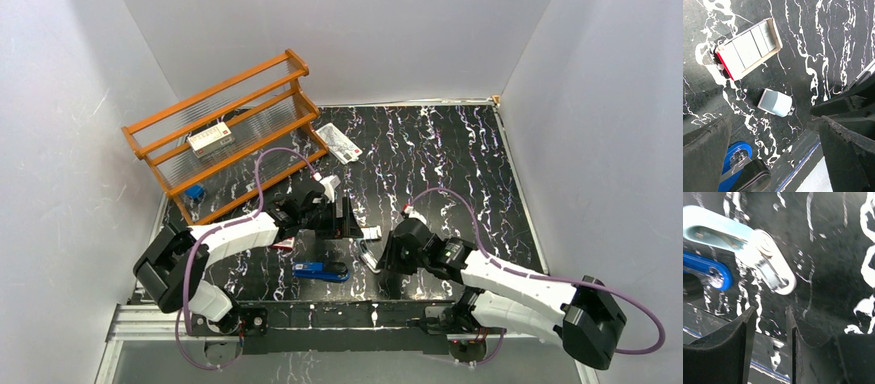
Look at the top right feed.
How far must I translate sideways so my jaws align with the blue stapler at (737, 160)? Tell me briefly.
4.8 cm left, more or less.
In this picture, how far from the camera is the blue stapler at (737, 160)? Tell me briefly.
Maybe 22.0 cm.
